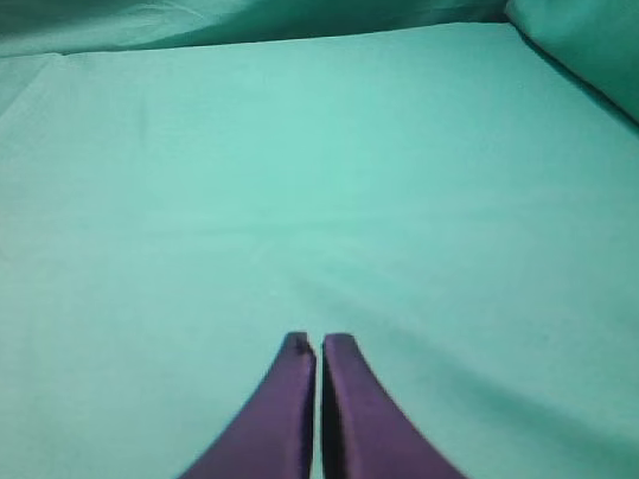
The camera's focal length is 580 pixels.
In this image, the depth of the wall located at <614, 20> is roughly 44.1cm.
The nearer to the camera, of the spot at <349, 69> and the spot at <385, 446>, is the spot at <385, 446>.
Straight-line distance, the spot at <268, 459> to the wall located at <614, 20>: 47.7cm.
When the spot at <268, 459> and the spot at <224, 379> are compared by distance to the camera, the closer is the spot at <268, 459>.
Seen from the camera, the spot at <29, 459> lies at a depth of 25.9cm.
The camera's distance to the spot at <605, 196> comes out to 38.1cm.
